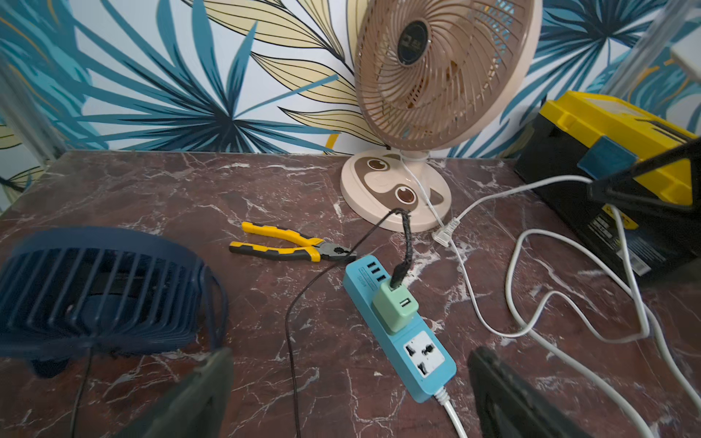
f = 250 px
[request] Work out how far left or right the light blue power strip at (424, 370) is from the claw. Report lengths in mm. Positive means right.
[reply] 78
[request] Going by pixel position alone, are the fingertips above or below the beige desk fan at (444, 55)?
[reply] below
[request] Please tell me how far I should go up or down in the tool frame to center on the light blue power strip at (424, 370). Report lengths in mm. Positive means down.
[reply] 159
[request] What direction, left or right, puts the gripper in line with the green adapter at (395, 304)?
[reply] right
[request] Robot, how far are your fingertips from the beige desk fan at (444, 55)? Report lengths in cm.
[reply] 33.1
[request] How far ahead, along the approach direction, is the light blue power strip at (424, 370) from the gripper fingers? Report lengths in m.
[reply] 0.098
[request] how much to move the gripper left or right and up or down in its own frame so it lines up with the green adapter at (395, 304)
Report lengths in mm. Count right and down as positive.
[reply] 46, 95
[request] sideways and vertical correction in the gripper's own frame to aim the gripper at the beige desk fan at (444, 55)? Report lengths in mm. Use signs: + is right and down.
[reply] 115, -118
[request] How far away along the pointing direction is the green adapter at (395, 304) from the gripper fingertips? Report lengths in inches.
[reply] 4.7
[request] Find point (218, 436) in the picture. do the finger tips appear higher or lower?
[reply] higher
